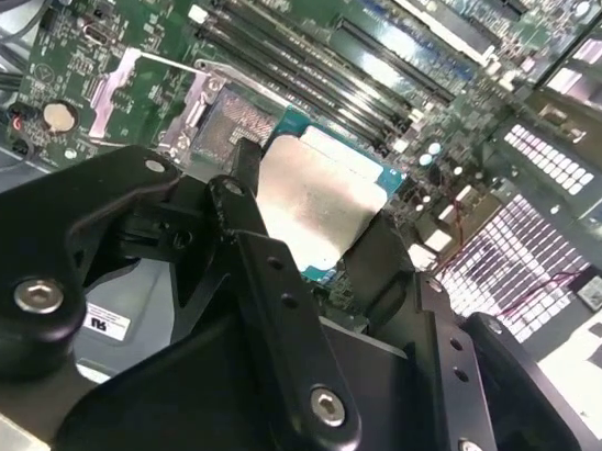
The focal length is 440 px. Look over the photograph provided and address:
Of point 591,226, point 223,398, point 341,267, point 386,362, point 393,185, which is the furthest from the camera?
point 341,267

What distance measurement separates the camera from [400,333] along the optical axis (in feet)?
0.355

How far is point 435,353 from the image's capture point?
0.292 ft

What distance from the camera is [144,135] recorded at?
29.6cm

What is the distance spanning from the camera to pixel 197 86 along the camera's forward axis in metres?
0.270

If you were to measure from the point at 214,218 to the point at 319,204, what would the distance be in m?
0.053

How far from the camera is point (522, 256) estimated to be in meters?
0.260

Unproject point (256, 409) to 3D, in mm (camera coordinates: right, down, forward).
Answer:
(-7, 28, 65)

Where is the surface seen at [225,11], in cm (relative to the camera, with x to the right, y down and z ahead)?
(-4.5, -12.8, 25.3)

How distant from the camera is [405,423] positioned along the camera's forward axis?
0.078m

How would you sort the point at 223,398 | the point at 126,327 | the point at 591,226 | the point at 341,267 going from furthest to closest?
the point at 341,267 → the point at 126,327 → the point at 591,226 → the point at 223,398

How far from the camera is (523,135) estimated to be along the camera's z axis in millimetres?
276

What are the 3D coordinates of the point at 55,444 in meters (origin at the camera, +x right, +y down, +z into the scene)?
(-0.030, 0.027, 0.052)

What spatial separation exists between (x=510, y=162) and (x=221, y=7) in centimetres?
21.0

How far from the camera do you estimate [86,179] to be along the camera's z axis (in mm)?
84

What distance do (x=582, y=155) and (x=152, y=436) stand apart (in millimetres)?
247

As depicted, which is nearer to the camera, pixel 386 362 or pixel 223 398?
pixel 223 398

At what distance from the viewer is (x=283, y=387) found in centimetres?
6.2

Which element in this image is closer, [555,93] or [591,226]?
[591,226]

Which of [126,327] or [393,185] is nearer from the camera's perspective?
[393,185]

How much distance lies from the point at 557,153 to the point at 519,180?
44 mm

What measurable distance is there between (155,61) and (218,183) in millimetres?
201

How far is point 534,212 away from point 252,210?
0.735 ft
